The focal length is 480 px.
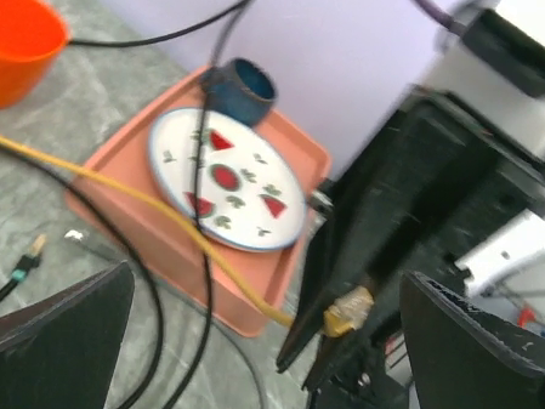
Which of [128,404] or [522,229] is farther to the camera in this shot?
[522,229]

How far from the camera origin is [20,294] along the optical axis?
0.362 metres

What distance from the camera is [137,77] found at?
0.616 meters

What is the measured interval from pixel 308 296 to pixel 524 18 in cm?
14.0

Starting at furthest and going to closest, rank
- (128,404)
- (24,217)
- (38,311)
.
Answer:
(24,217)
(128,404)
(38,311)

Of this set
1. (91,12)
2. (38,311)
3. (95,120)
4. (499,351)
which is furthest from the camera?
(91,12)

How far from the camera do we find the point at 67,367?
10.6 centimetres

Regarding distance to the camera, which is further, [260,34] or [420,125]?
[260,34]

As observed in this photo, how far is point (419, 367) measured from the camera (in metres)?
0.124

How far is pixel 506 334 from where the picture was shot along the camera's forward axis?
9.1 cm

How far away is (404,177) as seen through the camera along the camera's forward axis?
189 millimetres

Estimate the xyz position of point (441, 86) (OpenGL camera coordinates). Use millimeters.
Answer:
(69, 48, -195)

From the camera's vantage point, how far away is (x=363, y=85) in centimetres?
69.7

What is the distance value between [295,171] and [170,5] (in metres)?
0.297

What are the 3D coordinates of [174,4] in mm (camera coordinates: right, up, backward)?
(-139, 284, -687)

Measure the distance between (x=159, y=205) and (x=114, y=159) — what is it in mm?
77

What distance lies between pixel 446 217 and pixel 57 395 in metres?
0.151

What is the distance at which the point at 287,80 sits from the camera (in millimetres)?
717

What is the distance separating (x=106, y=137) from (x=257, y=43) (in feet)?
0.936

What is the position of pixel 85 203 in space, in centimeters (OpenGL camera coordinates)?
(-16.8, 0.1, -43.1)

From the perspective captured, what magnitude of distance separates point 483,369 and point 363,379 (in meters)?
0.449

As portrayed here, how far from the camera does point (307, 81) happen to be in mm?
712

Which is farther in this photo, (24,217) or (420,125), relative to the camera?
(24,217)
